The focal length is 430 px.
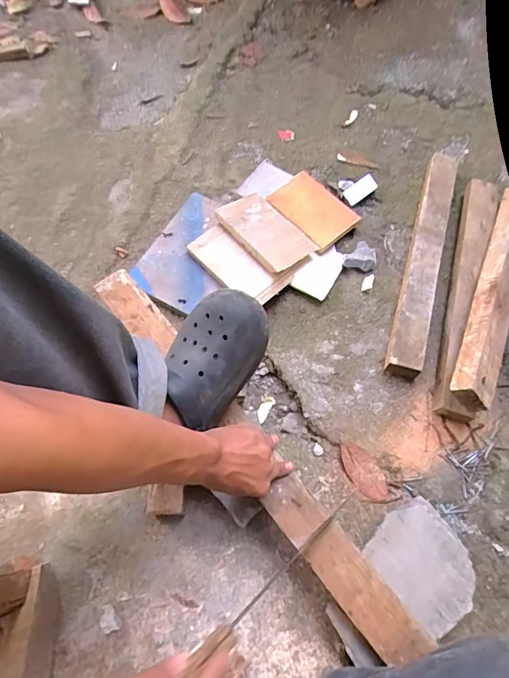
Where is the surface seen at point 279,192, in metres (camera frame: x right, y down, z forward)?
(0.052, -0.305, 0.897)

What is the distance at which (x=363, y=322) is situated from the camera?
2.640 feet

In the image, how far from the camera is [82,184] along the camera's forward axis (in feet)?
3.17

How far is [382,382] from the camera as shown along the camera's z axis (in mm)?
749

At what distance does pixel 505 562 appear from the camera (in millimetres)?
613

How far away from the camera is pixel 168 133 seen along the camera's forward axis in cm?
102.5

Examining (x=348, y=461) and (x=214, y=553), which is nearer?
(x=214, y=553)

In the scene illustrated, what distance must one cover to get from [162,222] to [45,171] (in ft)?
1.06

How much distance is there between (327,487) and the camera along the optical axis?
2.203ft

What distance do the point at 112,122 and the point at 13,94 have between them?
0.27 meters

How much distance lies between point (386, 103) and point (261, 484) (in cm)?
101.1

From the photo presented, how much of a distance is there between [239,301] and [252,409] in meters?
0.30

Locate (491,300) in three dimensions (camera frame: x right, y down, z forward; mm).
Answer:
(388, -63, 703)

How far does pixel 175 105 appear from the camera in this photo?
1107mm

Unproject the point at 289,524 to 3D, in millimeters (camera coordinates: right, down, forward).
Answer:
(44, 236, 547)

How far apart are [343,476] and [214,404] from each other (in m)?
0.28

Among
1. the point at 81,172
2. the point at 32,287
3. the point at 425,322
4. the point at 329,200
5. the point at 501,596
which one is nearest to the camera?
the point at 32,287

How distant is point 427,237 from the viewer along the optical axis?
2.743ft

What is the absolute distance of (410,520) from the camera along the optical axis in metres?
0.57

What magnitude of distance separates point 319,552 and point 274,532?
0.386 feet

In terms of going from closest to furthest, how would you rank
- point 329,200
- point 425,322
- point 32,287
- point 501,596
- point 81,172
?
point 32,287, point 501,596, point 425,322, point 329,200, point 81,172

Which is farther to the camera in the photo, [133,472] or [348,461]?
[348,461]

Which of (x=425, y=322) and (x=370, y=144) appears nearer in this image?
(x=425, y=322)
